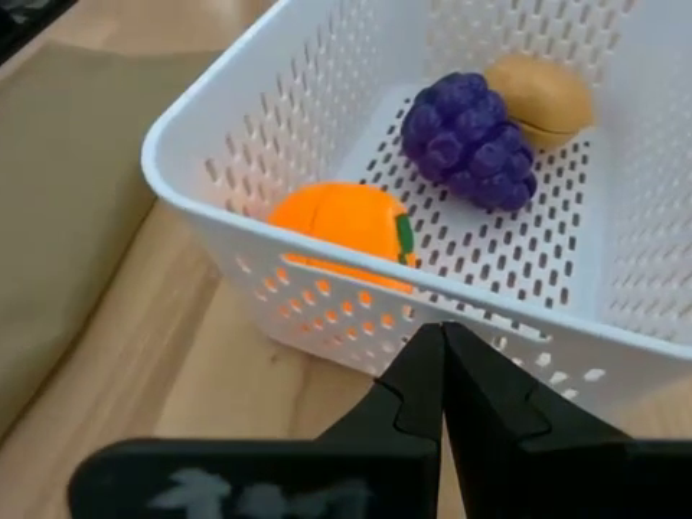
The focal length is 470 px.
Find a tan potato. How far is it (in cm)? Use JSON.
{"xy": [541, 87], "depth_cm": 21.9}
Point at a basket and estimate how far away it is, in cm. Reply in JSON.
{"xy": [620, 286], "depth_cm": 17.1}
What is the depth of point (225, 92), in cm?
13.7
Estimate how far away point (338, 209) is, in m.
0.167
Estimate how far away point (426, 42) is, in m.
0.252
